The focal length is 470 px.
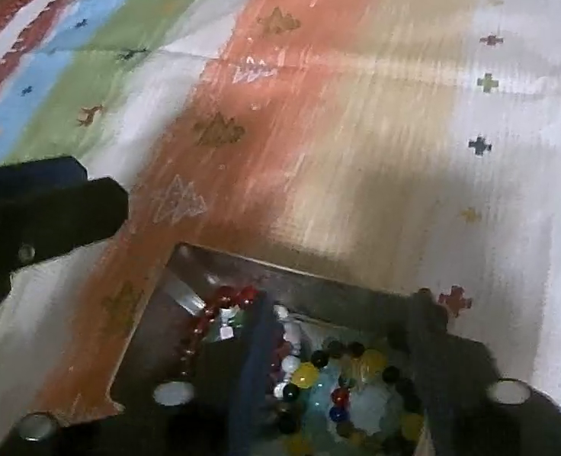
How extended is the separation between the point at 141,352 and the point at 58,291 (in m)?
0.12

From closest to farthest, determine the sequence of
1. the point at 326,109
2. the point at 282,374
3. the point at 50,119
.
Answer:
the point at 282,374, the point at 326,109, the point at 50,119

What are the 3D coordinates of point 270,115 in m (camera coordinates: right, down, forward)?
(-0.008, -0.084, 0.345)

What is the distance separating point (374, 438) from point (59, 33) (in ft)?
1.79

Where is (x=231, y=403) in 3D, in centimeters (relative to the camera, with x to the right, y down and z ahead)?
(-1.0, 3.2, 8.1)

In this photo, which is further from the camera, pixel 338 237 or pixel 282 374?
pixel 338 237

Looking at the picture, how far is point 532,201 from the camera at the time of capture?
0.27 meters

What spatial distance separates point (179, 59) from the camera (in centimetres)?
40.2

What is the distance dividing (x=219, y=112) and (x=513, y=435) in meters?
0.33

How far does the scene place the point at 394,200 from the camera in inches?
11.49

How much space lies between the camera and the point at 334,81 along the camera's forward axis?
0.35 m

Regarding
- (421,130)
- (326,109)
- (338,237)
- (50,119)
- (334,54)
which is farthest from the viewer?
(50,119)

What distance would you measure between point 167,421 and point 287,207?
0.23m

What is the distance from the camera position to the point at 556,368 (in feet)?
0.70

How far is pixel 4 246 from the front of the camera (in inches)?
3.66

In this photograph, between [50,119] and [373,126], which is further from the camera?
[50,119]

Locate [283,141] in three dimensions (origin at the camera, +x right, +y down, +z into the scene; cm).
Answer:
(0.2, -6.2, 33.2)

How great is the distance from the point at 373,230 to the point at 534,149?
126 mm

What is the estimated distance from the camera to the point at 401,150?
30.8 cm

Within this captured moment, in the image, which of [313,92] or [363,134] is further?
[313,92]

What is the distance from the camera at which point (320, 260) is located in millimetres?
283

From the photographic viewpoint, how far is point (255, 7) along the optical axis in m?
0.42

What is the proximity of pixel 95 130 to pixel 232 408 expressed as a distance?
35.9 cm
